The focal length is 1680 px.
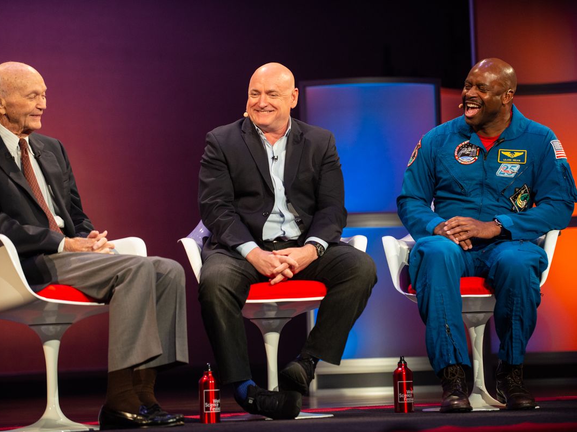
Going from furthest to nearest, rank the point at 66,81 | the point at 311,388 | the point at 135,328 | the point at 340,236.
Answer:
the point at 66,81, the point at 311,388, the point at 340,236, the point at 135,328

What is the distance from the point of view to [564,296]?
1032 centimetres

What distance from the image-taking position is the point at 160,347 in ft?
20.3

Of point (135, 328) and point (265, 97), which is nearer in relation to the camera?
point (135, 328)

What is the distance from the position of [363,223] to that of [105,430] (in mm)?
3994

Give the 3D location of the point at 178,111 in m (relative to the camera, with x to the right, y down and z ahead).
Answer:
(-0.86, -0.82, 13.15)

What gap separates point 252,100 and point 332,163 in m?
0.48

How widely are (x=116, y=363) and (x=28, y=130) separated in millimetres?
1419

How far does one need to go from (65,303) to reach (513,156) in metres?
2.28

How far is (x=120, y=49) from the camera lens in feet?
42.6

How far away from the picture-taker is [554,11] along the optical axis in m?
10.5

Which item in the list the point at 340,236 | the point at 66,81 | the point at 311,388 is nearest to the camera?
the point at 340,236

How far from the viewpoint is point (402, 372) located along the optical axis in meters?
6.73

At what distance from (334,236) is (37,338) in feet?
18.4

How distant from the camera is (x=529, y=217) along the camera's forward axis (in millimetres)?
7269

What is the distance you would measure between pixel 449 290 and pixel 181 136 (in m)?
6.67

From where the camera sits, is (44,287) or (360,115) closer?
(44,287)

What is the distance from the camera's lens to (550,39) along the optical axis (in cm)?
1047

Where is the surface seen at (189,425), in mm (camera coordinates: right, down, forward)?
(-361, 764, 6112)

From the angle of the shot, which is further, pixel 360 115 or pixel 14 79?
pixel 360 115

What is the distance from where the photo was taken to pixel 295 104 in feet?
25.4

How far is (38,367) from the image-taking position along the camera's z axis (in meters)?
12.4

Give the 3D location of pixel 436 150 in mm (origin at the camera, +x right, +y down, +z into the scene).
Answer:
(685, -303, 7779)
